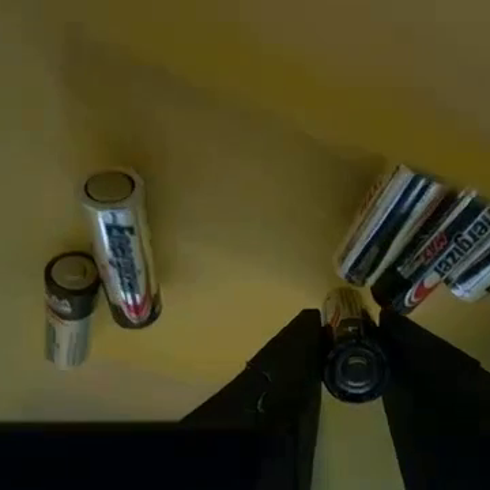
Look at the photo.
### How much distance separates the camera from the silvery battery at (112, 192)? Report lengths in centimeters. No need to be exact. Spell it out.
ten centimetres

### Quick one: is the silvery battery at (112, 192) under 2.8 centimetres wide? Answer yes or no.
yes

